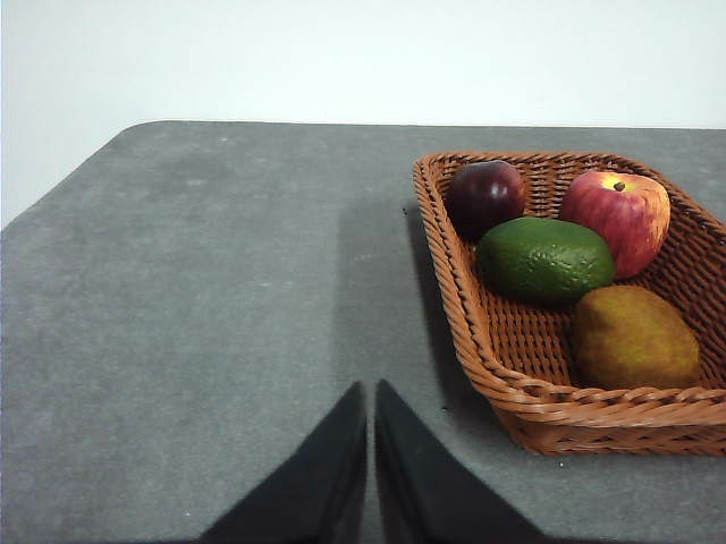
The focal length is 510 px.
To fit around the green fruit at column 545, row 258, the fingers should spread 2.2 inches.
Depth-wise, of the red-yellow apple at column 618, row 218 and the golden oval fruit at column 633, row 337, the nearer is the golden oval fruit.
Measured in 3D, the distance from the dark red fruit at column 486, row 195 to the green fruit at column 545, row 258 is 3.4 inches.
